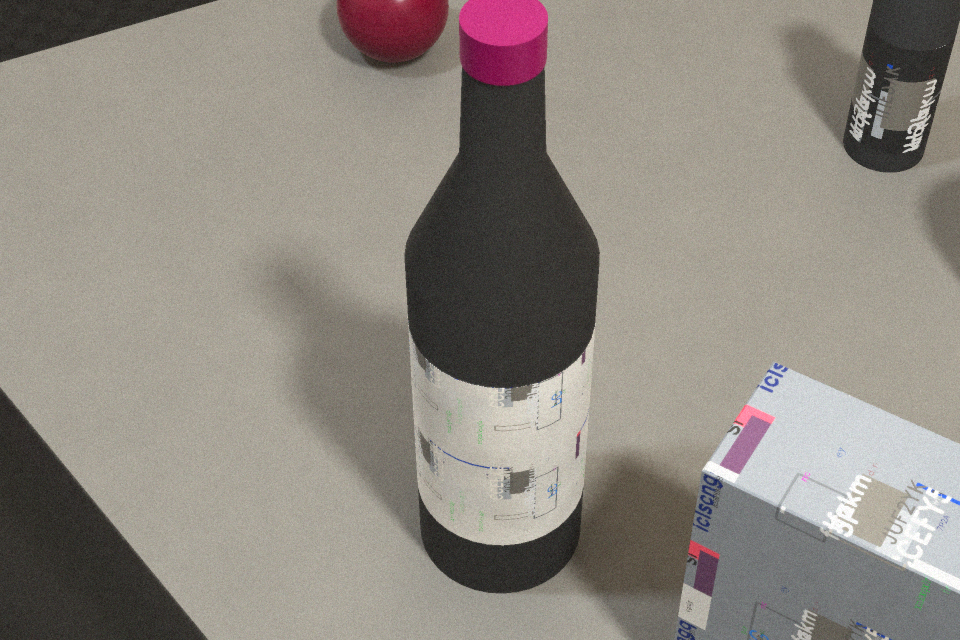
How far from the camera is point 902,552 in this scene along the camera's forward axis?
0.573 meters

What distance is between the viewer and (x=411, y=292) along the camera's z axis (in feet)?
2.064

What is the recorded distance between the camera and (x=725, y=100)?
38.31 inches

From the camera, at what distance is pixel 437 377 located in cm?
64.7

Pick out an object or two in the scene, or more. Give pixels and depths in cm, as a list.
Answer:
- bottle (501, 323): 60.8 cm

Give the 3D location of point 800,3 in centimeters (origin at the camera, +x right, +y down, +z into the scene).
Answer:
(20.3, -20.1, 103.4)

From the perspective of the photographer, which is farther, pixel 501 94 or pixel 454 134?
pixel 454 134

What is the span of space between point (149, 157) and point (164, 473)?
0.228 metres

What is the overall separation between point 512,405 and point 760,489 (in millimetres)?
107

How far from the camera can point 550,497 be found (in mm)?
702

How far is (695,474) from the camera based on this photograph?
0.792m

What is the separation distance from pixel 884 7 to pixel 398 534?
0.377 meters

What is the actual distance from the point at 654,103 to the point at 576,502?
0.326 m

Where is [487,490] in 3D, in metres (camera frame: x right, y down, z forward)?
(0.003, 0.072, 0.688)

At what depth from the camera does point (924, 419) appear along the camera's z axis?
814mm

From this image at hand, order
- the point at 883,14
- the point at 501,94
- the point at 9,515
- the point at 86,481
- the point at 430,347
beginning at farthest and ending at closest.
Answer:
the point at 883,14, the point at 86,481, the point at 430,347, the point at 501,94, the point at 9,515

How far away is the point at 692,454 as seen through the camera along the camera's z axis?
800 millimetres

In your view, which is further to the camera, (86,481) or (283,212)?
(283,212)
